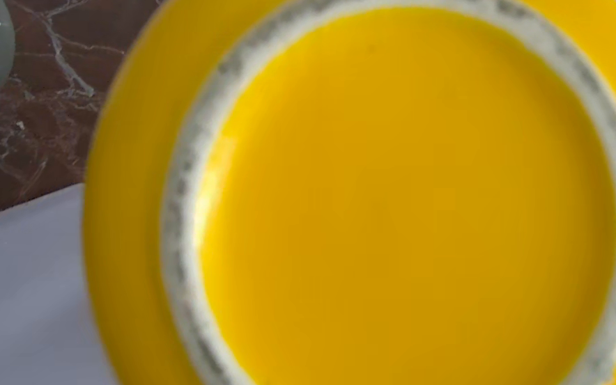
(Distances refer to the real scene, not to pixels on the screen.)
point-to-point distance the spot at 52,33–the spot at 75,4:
5.1 centimeters
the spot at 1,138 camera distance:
35.7 centimeters
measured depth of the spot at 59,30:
44.6 centimeters
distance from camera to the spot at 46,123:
38.6 centimeters
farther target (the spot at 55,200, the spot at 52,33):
the spot at 52,33
